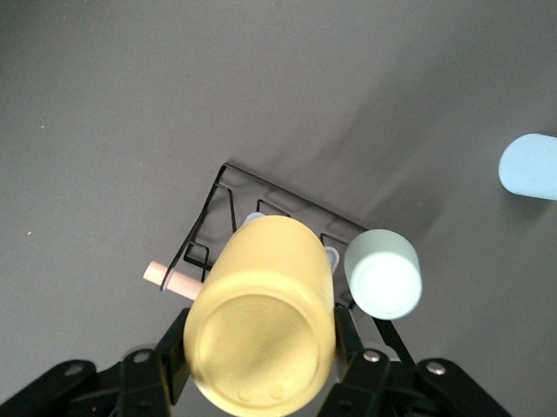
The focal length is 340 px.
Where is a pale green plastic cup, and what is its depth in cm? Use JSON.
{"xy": [383, 273], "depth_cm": 26.9}
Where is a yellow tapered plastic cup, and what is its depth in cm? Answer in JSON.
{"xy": [263, 316], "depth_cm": 12.2}
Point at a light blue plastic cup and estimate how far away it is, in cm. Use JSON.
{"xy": [533, 166], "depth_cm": 36.8}
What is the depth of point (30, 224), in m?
0.401
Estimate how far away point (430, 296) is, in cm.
45.8
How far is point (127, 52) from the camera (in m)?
0.359
